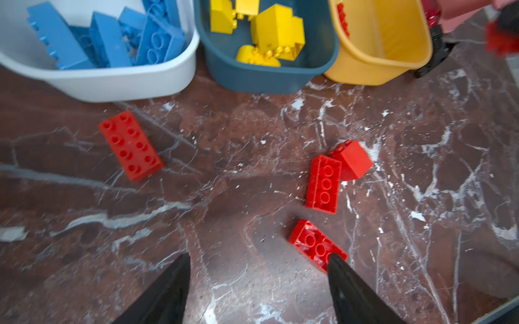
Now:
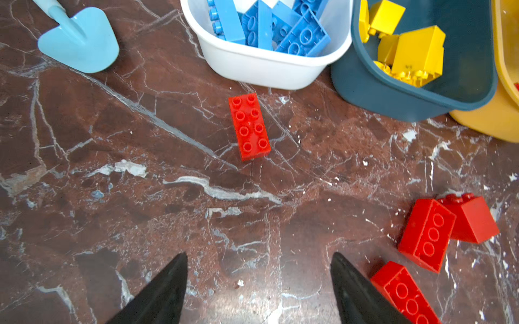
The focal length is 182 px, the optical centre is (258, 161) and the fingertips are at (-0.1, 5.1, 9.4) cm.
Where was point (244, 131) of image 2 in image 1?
[124, 154]
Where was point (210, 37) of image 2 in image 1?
[37, 71]
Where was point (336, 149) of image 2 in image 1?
[234, 138]
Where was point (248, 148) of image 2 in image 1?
[133, 169]
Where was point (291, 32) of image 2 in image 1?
[142, 39]
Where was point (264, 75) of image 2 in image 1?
[133, 90]
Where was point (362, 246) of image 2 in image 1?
[276, 215]
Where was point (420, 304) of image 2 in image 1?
[326, 244]
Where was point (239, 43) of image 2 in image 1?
[79, 67]
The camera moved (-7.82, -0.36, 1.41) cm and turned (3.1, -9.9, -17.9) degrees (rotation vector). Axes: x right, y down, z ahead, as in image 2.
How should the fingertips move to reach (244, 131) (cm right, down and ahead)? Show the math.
In image 1: (124, 154)
Lens distortion: small
Without the rotation = (124, 154) rotated by (-3.1, 9.9, 17.9) degrees = (174, 132)
Disparity in x = 174 − 244 = -70 px
Pixels from centre = 174 − 258 = -84 px
Depth = (focal length × move right − pixels from centre × move ahead) / disparity = (182 × (-7.82) − (-84) × 1.41) / (-70) = (-1423.24 − (-118.44)) / (-70) = -1304.8 / (-70) = 18.6 cm
Right of the camera ≈ -1.4 cm
Down from the camera ≈ -2.8 cm
Offset = (right, down, depth) − fingertips = (-1.4, -2.8, 18.6) − (-0.1, 5.1, 9.4) = (-1.3, -7.9, 9.2) cm
Between the fingers? no
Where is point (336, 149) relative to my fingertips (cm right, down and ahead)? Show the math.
In image 1: (234, 138)
Lens distortion: small
Without the rotation = (234, 138) rotated by (-3.1, 9.9, 17.9) degrees = (272, 147)
Disparity in x = 272 − 336 = -64 px
Pixels from centre = 272 − 258 = 14 px
Depth = (focal length × move right − pixels from centre × move ahead) / disparity = (182 × (-7.82) − 14 × 1.41) / (-64) = (-1423.24 − 19.74) / (-64) = -1442.98 / (-64) = 22.5 cm
Right of the camera ≈ 9.7 cm
Down from the camera ≈ -1.3 cm
Offset = (right, down, depth) − fingertips = (9.7, -1.3, 22.5) − (-0.1, 5.1, 9.4) = (9.8, -6.4, 13.1) cm
Between the fingers? no
